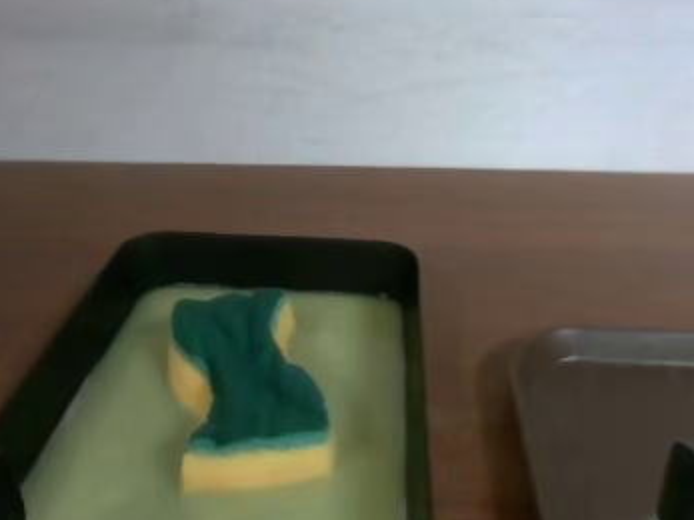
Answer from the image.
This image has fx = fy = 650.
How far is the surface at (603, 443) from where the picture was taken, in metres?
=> ~0.325 m
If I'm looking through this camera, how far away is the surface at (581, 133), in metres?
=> ~0.613 m
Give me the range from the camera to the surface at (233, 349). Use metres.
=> ~0.336 m
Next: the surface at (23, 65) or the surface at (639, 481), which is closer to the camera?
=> the surface at (639, 481)
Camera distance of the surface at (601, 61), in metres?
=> ~0.579 m
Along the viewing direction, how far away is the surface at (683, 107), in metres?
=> ~0.598 m
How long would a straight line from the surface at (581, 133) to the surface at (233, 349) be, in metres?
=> ~0.428 m
